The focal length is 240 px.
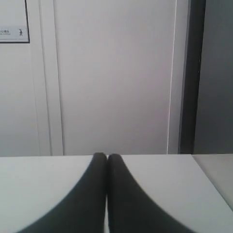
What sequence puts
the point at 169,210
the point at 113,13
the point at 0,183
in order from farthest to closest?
the point at 113,13 > the point at 0,183 > the point at 169,210

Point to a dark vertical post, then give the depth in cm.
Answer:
(191, 72), 94.5 cm

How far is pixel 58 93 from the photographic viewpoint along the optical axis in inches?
38.81

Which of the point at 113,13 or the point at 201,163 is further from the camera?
the point at 113,13

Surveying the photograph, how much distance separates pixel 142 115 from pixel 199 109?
0.745ft

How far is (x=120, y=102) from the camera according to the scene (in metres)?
1.01

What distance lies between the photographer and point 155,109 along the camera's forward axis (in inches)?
40.05

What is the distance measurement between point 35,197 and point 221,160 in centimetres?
54.0

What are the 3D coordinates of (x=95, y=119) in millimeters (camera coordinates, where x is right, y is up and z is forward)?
(-91, -11, 1024)

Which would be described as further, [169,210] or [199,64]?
[199,64]

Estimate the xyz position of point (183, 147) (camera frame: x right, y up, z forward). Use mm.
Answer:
(283, -132, 1034)

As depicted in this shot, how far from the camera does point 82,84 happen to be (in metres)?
0.98

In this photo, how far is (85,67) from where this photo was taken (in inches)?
37.86

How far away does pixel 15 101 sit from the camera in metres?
0.99

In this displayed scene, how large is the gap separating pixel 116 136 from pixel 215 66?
47.4 cm

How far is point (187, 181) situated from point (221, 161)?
0.17 metres

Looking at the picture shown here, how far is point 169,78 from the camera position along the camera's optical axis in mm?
984

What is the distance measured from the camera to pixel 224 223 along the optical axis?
501 millimetres
